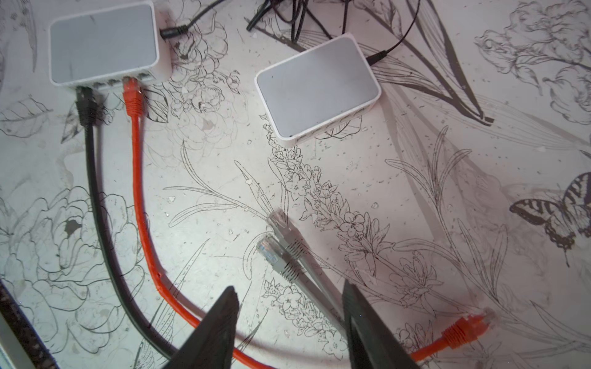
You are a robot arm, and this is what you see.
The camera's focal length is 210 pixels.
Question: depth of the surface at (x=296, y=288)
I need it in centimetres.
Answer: Roughly 18.5 cm from the viewpoint.

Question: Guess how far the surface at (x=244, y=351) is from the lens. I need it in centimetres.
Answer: Looks like 17.8 cm.

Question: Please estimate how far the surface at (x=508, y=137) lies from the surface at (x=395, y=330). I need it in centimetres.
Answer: The distance is about 20.5 cm.

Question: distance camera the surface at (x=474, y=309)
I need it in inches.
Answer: Close to 7.2 in.

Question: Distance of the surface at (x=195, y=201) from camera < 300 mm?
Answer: yes

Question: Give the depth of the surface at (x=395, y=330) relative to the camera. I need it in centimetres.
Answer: 17.9 cm.

